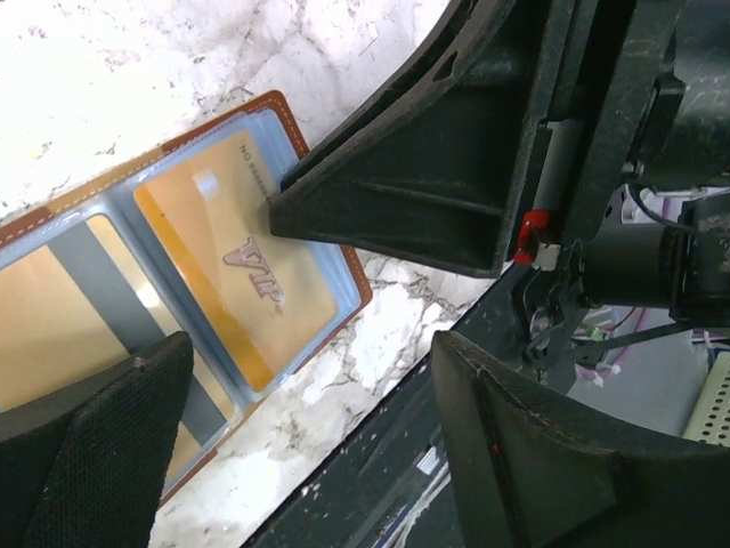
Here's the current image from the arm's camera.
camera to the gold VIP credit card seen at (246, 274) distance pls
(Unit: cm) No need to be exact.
18 centimetres.
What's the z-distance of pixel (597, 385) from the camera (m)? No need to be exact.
0.43 metres.
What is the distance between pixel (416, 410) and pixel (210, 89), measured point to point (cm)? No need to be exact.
19 centimetres.
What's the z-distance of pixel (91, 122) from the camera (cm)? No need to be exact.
15 centimetres.
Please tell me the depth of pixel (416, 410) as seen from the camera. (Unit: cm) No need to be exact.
27 centimetres.
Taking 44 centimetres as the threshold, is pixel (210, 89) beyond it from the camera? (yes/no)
No.
